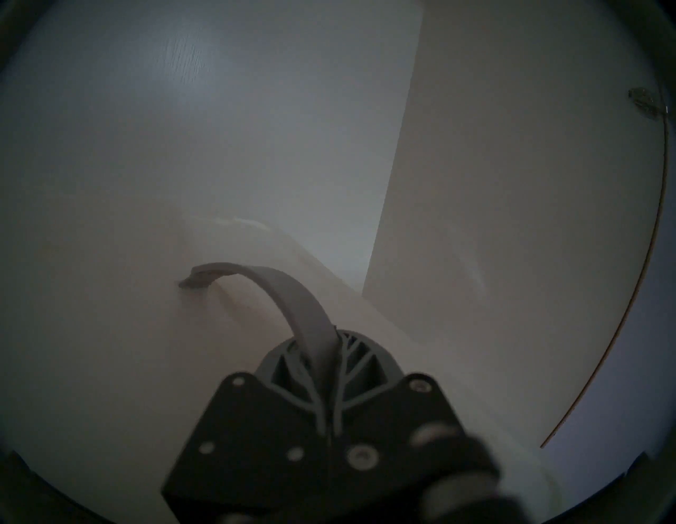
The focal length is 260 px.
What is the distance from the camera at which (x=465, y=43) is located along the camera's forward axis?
1.416ft

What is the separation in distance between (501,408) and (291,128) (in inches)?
25.44

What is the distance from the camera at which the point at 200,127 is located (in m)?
0.364

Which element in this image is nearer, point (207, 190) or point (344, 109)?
point (207, 190)

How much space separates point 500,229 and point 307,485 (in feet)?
1.617

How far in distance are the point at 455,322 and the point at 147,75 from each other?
2.203ft

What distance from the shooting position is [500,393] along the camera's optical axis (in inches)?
16.89

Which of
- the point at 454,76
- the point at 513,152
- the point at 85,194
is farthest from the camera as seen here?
the point at 454,76

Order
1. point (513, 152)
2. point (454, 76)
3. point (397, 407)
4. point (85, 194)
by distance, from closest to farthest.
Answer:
point (397, 407)
point (85, 194)
point (513, 152)
point (454, 76)

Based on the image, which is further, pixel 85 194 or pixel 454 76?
pixel 454 76

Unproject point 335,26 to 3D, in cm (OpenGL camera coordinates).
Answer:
(0.3, 42.5, -41.1)

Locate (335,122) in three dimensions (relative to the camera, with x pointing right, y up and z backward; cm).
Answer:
(0.2, 26.6, -48.9)

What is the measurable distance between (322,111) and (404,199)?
26.4cm

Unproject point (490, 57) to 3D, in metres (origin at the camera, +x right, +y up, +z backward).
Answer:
(0.292, 0.374, -0.399)

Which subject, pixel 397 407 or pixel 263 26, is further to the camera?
pixel 263 26

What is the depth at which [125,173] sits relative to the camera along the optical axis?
327 mm

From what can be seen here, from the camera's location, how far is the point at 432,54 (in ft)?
1.630

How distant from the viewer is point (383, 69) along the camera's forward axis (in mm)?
500

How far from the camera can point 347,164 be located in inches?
21.31

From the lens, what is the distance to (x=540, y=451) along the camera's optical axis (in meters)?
0.343

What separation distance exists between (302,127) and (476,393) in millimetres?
609

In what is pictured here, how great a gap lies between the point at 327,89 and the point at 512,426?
717mm

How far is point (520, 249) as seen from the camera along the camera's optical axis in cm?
40.1
